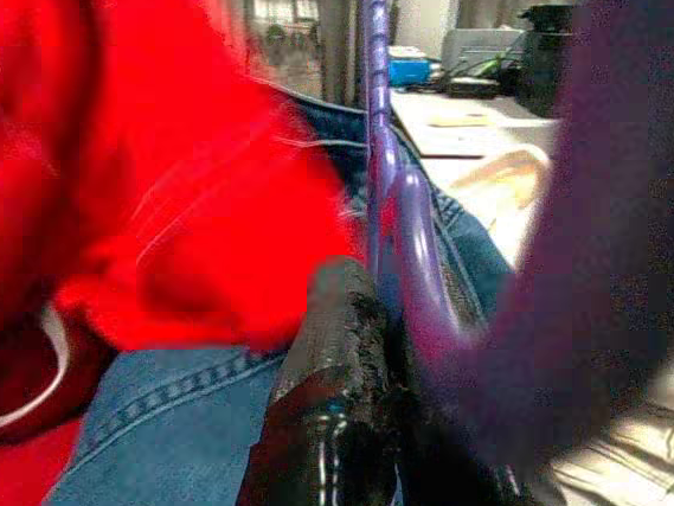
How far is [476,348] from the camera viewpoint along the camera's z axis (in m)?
0.062

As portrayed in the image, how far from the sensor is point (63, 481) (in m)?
0.187

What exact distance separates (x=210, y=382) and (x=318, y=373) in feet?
0.562

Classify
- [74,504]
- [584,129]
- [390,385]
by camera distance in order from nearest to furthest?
[584,129]
[390,385]
[74,504]

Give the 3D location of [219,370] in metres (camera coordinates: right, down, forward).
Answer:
(-0.054, 0.054, 0.221)

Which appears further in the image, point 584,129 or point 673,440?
point 673,440

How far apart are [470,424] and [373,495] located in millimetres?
15

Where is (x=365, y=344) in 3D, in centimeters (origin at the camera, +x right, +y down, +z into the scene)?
(0.4, 1.3, 6.6)

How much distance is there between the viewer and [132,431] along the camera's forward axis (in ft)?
0.663

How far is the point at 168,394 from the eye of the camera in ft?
0.700

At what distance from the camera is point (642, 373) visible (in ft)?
0.155

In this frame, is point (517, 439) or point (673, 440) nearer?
point (517, 439)

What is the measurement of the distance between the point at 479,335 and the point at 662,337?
2.3cm

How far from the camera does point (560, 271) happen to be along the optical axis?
1.89 inches

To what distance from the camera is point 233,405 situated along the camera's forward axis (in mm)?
214

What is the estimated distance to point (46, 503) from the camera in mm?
182

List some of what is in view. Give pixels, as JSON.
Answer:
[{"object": "purple hanger", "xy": [379, 147]}]
